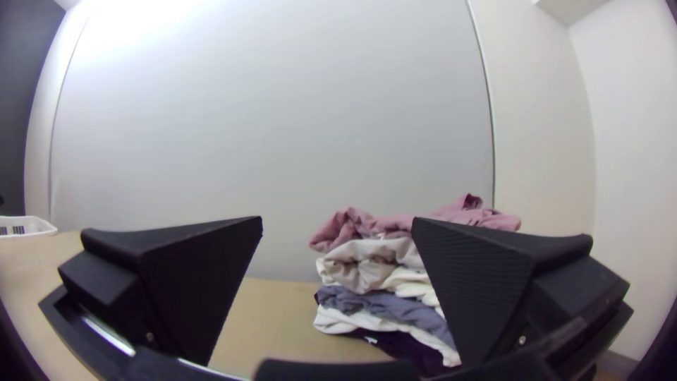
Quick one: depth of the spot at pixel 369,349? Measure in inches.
Close to 10.8 in.
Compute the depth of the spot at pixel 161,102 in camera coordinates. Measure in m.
Roughly 0.576 m from the viewpoint.
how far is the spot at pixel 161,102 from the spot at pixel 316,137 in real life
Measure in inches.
About 19.7 in, straight-line.
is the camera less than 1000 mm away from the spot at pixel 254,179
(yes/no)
yes
